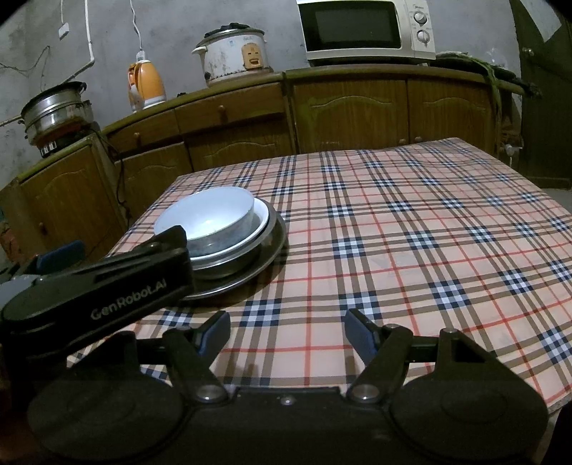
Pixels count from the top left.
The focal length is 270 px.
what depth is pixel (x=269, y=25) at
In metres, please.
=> 0.947 meters.
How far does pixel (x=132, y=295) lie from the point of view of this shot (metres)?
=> 0.085 meters.
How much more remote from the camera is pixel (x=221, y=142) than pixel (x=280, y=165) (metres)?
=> 0.235 meters.
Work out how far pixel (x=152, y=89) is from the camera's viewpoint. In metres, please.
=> 0.840 meters.
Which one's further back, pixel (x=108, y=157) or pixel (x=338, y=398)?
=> Pixel (x=108, y=157).
